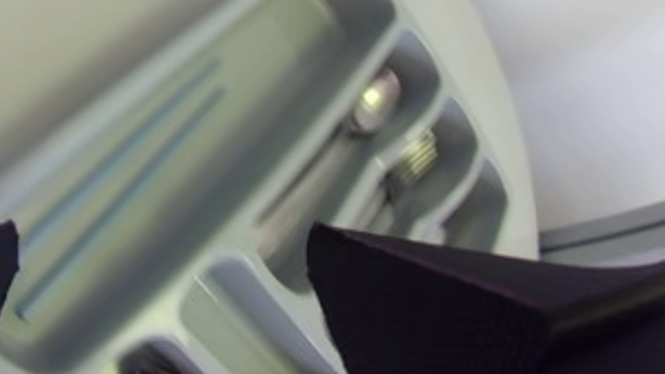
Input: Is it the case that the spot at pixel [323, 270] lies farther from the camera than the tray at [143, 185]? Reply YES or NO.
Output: NO
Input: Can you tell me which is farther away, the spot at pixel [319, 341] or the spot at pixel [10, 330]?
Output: The spot at pixel [319, 341] is the farther one.
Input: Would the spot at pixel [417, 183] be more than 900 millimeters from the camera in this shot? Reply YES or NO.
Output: NO
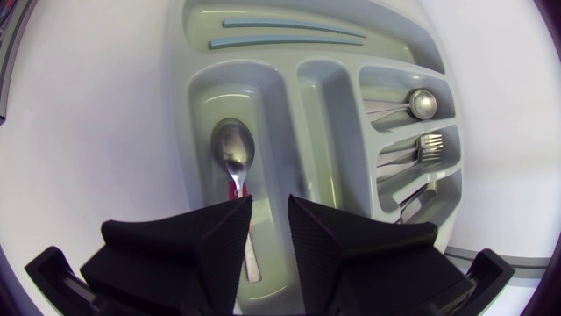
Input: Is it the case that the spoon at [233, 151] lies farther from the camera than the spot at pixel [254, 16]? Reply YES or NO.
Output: NO
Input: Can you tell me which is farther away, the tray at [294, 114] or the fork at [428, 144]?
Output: The fork is the farther one.
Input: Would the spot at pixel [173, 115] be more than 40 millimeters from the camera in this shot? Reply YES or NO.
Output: YES
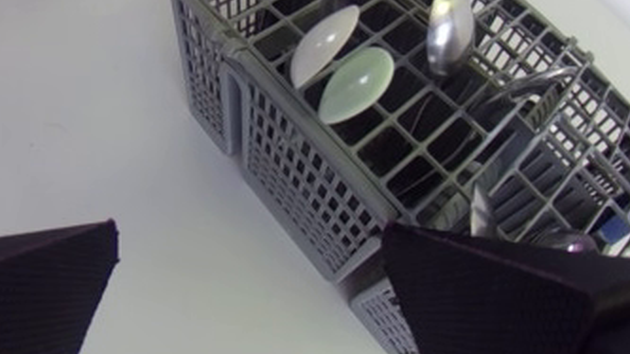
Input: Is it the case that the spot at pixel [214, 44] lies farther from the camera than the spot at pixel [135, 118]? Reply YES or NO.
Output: NO
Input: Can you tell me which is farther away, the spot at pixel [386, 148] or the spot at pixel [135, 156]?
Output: The spot at pixel [135, 156] is the farther one.
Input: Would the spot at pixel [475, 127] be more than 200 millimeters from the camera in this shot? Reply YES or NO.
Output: NO
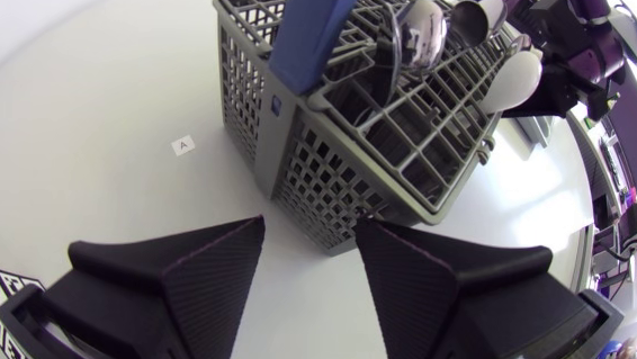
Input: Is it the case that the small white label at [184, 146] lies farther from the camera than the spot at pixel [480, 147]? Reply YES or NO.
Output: YES
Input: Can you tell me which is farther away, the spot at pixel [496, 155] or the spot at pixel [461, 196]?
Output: The spot at pixel [496, 155] is the farther one.
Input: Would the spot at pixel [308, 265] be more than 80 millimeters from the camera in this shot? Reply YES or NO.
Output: YES
